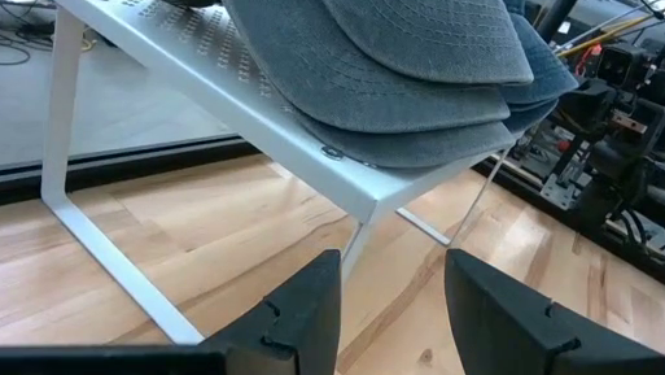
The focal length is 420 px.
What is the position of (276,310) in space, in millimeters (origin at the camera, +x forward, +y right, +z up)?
(71, -9, -21)

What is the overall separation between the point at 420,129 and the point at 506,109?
67 millimetres

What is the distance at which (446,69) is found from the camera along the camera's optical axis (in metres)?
0.196

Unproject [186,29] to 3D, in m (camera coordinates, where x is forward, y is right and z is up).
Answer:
(0.265, -0.090, 0.098)

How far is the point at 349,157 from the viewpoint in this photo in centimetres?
19.4

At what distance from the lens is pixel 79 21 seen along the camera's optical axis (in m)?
0.269

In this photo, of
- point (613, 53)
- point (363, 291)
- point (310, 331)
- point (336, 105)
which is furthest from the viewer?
point (613, 53)

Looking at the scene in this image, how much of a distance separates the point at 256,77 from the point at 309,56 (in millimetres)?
56

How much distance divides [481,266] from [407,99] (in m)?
0.120

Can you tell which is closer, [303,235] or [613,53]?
[303,235]

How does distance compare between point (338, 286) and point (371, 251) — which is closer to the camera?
point (338, 286)

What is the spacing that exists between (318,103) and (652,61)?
1.734 feet

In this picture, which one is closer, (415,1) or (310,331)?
(310,331)

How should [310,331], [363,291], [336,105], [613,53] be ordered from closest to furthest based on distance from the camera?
[310,331] → [336,105] → [363,291] → [613,53]

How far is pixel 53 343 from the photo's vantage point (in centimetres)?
22.1

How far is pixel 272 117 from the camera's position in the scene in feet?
0.658

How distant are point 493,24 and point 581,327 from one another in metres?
0.185

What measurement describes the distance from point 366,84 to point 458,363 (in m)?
0.210

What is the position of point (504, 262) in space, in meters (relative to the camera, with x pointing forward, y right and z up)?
(0.449, 0.190, -0.083)

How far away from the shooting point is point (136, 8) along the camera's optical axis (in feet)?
0.866

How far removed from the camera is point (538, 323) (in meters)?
0.064

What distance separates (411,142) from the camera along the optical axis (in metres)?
0.198

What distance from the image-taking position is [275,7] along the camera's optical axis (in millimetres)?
197
